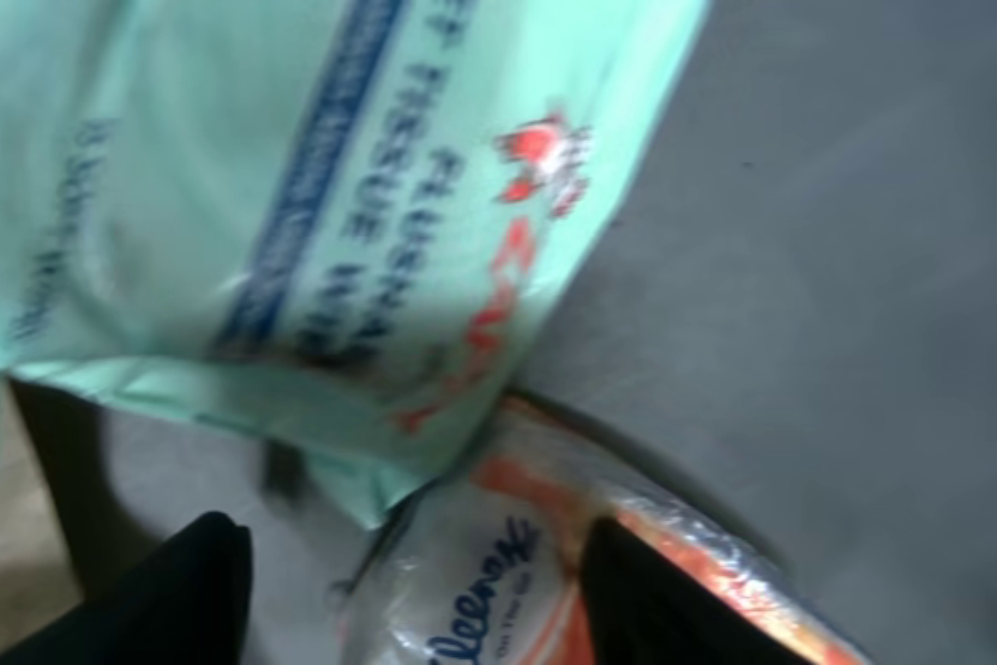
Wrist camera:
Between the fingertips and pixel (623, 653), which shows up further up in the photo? The fingertips are further up in the photo.
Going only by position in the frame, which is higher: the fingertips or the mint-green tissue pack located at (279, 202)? The mint-green tissue pack located at (279, 202) is higher in the frame.
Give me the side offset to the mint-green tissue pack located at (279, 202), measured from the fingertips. Should be 1.2 centimeters to the left.
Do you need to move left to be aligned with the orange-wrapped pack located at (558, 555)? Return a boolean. false
